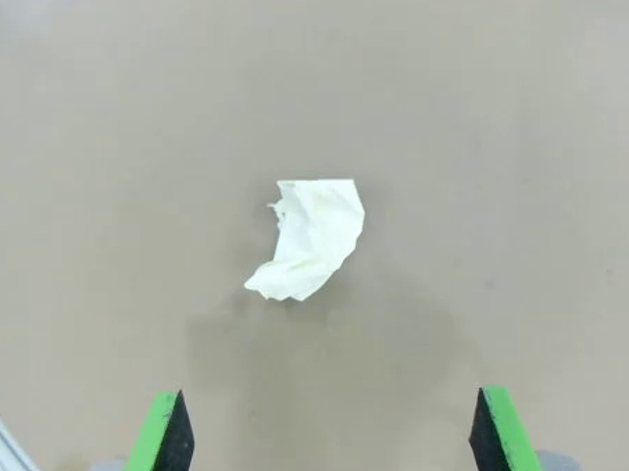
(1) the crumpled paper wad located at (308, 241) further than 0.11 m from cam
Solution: Yep
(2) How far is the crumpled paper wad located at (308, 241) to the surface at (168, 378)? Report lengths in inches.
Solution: 5 in
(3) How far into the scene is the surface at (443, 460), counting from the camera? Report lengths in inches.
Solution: 11 in
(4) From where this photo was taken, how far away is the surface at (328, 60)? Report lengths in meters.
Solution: 0.30 m
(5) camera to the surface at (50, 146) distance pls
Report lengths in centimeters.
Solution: 30 cm
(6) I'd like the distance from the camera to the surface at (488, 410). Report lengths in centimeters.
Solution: 11 cm
